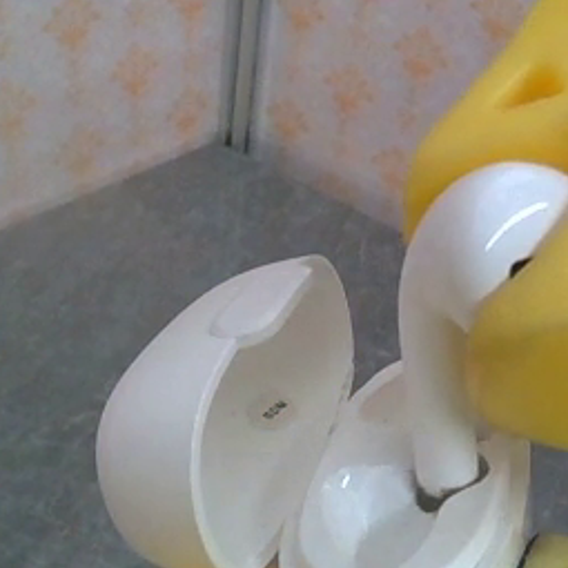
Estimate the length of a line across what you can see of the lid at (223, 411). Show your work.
Actual span ≈ 3.5 cm
Opposite edges: (150, 560), (300, 259)
Apparent span = √((300 - 150)² + (560 - 259)²) = 336 px
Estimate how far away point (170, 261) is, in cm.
75.8
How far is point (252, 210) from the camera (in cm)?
85.2
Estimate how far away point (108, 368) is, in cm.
63.7
